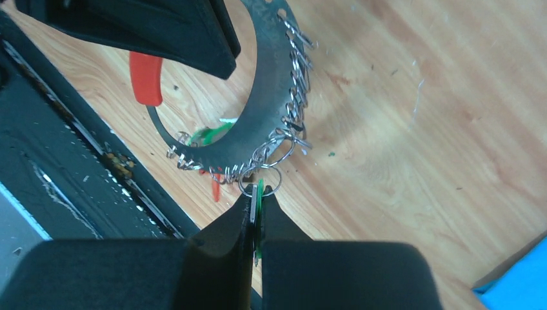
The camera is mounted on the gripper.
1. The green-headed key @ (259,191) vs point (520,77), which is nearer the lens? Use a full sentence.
The green-headed key @ (259,191) and point (520,77) differ in depth, and the closer of them is the green-headed key @ (259,191).
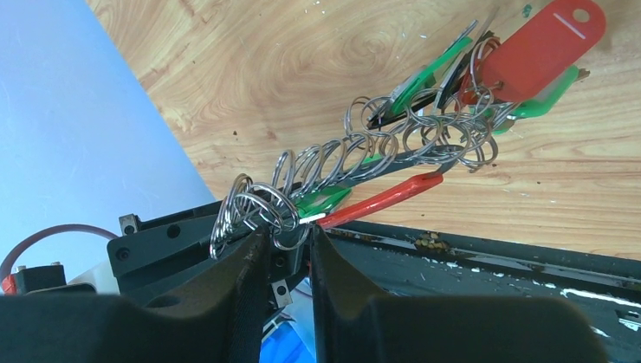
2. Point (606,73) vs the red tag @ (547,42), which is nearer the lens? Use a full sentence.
Point (606,73) and the red tag @ (547,42) differ in depth, and the closer of them is the red tag @ (547,42).
